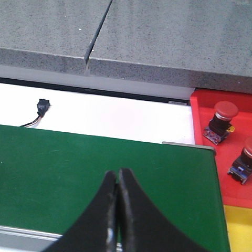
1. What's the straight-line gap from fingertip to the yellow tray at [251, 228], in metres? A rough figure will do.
Roughly 0.34 m
